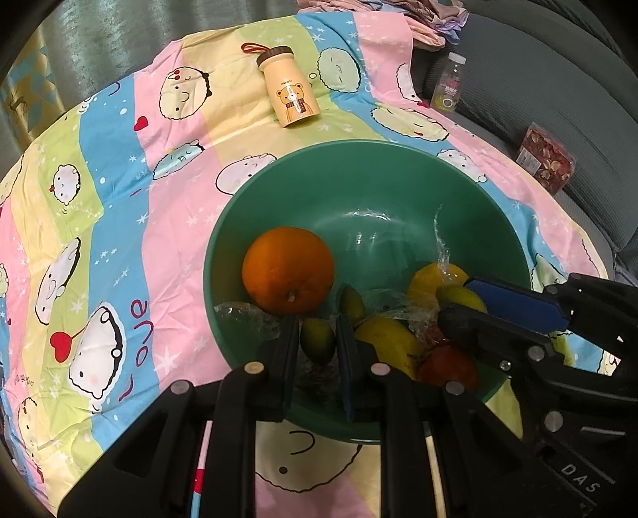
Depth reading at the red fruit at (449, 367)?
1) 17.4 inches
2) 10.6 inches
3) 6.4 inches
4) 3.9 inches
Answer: 4) 3.9 inches
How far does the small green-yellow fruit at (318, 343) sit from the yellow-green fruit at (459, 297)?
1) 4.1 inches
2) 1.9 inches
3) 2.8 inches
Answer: 3) 2.8 inches
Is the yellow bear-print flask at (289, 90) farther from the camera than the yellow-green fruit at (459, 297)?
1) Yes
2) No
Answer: 1) Yes
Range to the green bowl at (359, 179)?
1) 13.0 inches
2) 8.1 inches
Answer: 2) 8.1 inches
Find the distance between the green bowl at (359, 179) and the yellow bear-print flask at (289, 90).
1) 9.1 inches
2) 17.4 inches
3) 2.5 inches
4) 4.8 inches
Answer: 1) 9.1 inches
